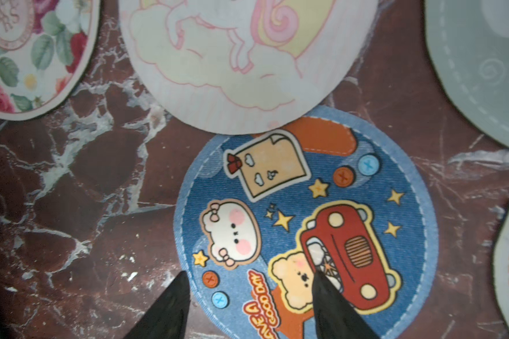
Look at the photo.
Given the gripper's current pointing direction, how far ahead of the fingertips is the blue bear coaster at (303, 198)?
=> 52 mm
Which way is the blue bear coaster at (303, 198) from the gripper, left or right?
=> right
